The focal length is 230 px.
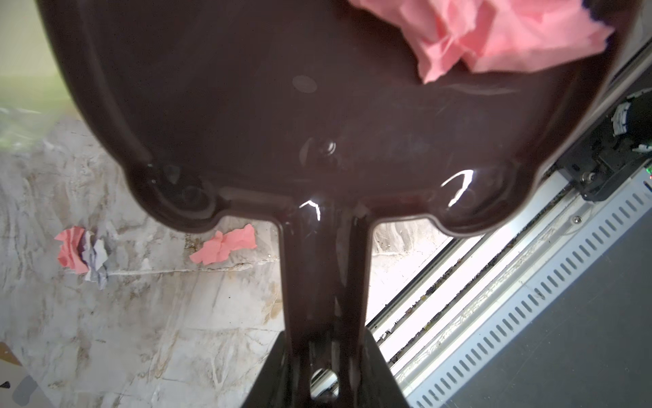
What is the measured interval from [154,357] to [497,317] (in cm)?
49.4

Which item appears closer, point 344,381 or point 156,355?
point 344,381

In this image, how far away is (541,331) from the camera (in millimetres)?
299

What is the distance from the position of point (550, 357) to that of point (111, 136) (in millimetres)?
471

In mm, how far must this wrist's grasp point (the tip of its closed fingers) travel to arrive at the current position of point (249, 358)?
296

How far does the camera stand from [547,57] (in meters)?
0.06

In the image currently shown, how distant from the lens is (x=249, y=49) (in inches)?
2.75

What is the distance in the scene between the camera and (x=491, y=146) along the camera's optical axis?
0.246 feet

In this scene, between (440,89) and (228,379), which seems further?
(228,379)

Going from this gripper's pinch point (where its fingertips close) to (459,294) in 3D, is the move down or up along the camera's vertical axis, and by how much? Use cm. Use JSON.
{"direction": "down", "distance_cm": 4.8}

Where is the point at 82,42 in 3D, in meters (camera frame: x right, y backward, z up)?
(-0.069, -0.066, 0.047)

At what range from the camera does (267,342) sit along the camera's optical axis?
1.081 ft

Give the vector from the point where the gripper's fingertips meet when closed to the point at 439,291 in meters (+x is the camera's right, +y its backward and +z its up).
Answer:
(0.161, -0.218, -0.045)

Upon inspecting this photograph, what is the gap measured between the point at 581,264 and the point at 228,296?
1.568ft

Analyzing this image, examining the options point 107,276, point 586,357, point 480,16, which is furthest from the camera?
point 107,276

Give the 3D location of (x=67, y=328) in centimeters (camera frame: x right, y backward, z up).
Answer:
(-39.7, -35.4, -16.3)

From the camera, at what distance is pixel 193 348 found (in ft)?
1.11

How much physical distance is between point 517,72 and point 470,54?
1.6 centimetres

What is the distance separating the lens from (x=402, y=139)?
0.08 meters

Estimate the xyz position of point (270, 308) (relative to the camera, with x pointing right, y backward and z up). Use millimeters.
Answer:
(-74, -329, -124)

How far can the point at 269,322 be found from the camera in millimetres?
329

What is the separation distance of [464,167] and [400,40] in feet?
0.14

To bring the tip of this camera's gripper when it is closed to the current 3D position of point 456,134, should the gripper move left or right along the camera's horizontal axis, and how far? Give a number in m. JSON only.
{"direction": "right", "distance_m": 0.045}

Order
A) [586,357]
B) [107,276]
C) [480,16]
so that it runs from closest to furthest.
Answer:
[480,16] < [586,357] < [107,276]

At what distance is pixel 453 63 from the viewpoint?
0.218 ft

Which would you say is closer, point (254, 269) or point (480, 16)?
point (480, 16)

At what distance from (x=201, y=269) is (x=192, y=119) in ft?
1.02
